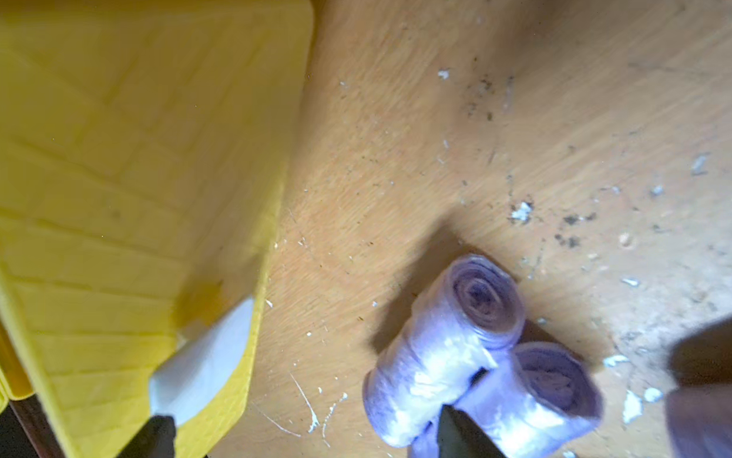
Say how far the point at x=155, y=456 is from the point at x=387, y=181. Report lengths in centimeters. Reply in plain English.
Answer:
Measured in 3D, the distance from the point at x=155, y=456 to the point at x=387, y=181 is 13.9 centimeters.
I want to know how far the point at x=464, y=225 is from the point at x=387, y=297. Report lengths in centimeters. Reply in plain English.
Answer:
A string stretched from the point at x=464, y=225 to the point at x=387, y=297 would measure 6.3 centimeters.
Is the point at x=574, y=199 more remote from the camera than the point at x=386, y=278? Answer yes or no.
Answer:
no
So which is further, the point at x=119, y=436 or the point at x=155, y=456? Reply in plain English.
Answer:
In terms of distance to the camera, between the point at x=119, y=436 and the point at x=155, y=456 the larger belongs to the point at x=119, y=436.
